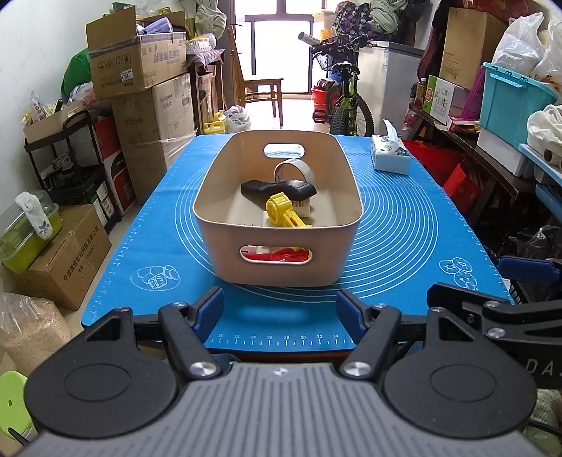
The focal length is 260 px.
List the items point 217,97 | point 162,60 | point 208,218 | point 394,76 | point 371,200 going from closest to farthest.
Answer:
point 208,218 < point 371,200 < point 162,60 < point 394,76 < point 217,97

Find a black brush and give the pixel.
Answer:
[281, 188]

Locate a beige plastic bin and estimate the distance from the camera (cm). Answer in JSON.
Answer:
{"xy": [281, 262], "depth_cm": 30.8}

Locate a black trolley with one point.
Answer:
(66, 158)

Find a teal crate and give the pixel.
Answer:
(512, 95)

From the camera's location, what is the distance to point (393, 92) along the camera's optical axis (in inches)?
55.67

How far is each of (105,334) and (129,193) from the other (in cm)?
140.5

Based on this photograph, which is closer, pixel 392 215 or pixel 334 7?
pixel 392 215

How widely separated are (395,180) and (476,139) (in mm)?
732

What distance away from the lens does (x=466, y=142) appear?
0.846 m

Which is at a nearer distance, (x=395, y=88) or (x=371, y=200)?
(x=371, y=200)

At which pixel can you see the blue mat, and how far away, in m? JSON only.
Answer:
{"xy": [397, 225], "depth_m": 0.456}

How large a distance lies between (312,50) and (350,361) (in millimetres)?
1543

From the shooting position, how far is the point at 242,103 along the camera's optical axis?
205.6 centimetres

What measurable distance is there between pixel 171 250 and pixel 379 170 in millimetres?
512

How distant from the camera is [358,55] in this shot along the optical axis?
1.776 m

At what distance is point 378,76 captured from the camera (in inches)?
58.17

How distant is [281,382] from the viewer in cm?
5.4

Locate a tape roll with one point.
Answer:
(293,171)

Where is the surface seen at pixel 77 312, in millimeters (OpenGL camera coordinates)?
(-801, -323, -762)

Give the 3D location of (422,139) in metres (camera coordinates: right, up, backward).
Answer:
(0.833, 0.538, -1.324)

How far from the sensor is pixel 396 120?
1.529 metres

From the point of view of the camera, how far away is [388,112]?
150.9 centimetres
